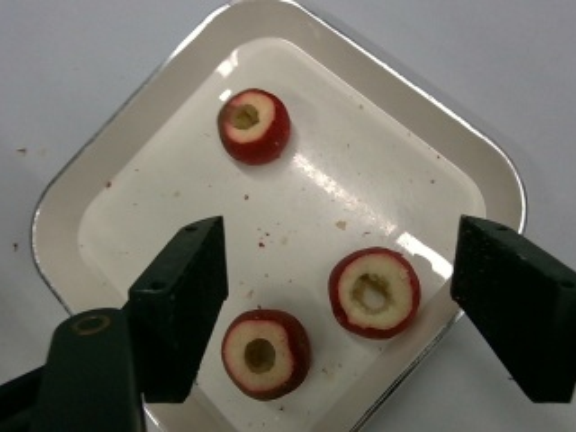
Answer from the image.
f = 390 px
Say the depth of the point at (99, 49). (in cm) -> 20.0 cm
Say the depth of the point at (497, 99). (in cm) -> 15.1 cm
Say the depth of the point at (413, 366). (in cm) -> 12.2 cm
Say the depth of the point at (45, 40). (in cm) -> 20.9 cm
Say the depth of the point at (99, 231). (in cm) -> 17.6 cm
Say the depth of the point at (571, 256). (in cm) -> 13.5 cm
